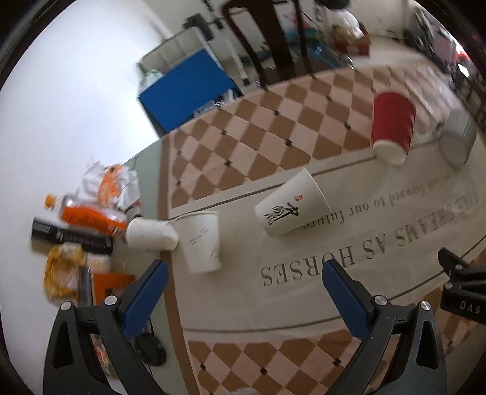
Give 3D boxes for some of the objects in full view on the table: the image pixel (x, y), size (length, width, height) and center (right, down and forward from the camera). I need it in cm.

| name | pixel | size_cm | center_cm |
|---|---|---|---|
| white paper cup | [299, 201] | [8.6, 5.7, 7.1] | [6.7, 1.9, 25.0] |
| white paper cup | [198, 232] | [8.7, 6.3, 6.7] | [-5.8, 7.3, 28.4] |

